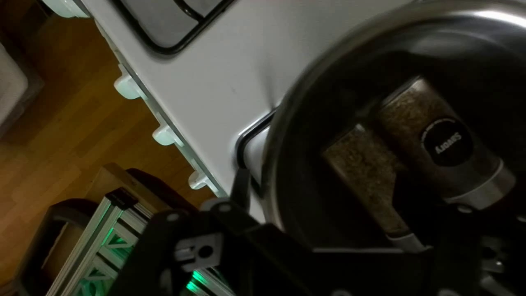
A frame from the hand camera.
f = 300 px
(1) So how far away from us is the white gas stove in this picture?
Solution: approx. 10.9 inches
